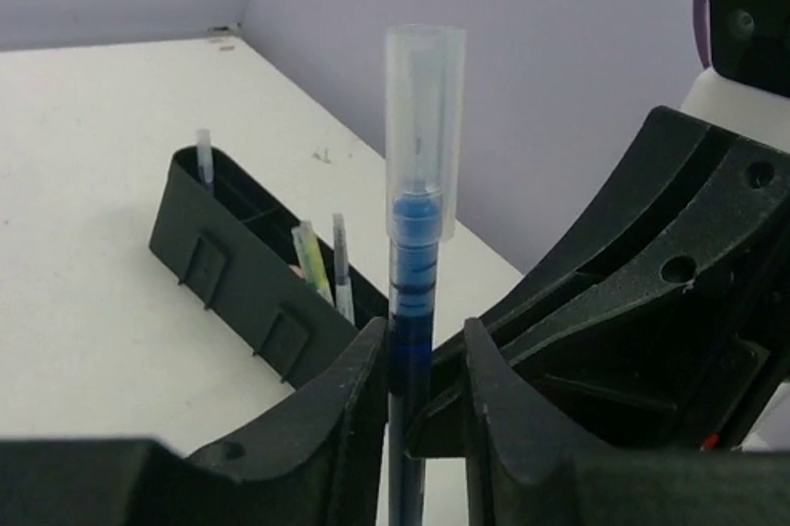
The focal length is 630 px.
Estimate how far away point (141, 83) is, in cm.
71.1
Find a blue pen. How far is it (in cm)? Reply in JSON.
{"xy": [410, 96], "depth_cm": 10.9}
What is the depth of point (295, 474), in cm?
6.5
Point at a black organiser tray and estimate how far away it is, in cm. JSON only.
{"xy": [223, 240], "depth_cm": 49.5}
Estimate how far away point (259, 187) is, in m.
0.53
